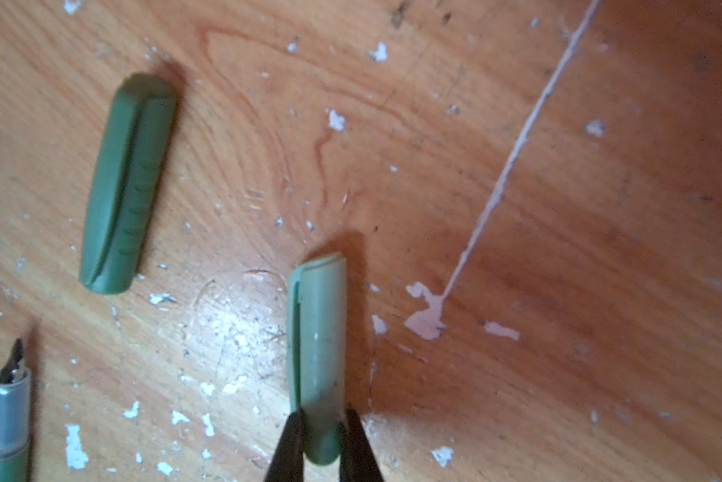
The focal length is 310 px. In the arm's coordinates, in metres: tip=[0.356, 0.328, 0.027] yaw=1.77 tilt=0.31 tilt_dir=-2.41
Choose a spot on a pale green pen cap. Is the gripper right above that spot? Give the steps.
Pale green pen cap: pixel (318, 345)
Going straight down, the gripper lands at: (318, 427)
Gap right in the picture ≈ 0.000 m
Gap up in the picture ≈ 0.027 m
Picture right, in the arm's axes = (cos(yaw), sin(yaw)) = (cos(1.77), sin(1.77)) = (-0.198, 0.980)
Picture up, in the arm's axes = (-sin(yaw), cos(yaw)) = (-0.980, -0.198)
Move = gap right × picture right + gap up × picture up = 0.000 × (-0.198, 0.980) + 0.027 × (-0.980, -0.198) = (-0.026, -0.005) m
Target = tip + move = (0.356, 0.328) + (-0.026, -0.005) = (0.330, 0.323) m
Length of the move = √((-0.026)² + (-0.005)²) = 0.026 m
Lined up (within 0.02 m)? 0.026 ≥ 0.02, so no
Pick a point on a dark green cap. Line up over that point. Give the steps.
Dark green cap: pixel (129, 186)
Going straight down, the gripper lands at: (318, 427)
Gap right in the picture ≈ -0.049 m
Gap up in the picture ≈ 0.067 m
Picture right, in the arm's axes = (cos(yaw), sin(yaw)) = (cos(1.77), sin(1.77)) = (-0.198, 0.980)
Picture up, in the arm's axes = (-sin(yaw), cos(yaw)) = (-0.980, -0.198)
Move = gap right × picture right + gap up × picture up = -0.049 × (-0.198, 0.980) + 0.067 × (-0.980, -0.198) = (-0.056, -0.061) m
Target = tip + move = (0.356, 0.328) + (-0.056, -0.061) = (0.300, 0.267) m
Length of the move = √((-0.056)² + (-0.061)²) = 0.083 m
Already lined up (within 0.02 m)? 0.083 ≥ 0.02, so no
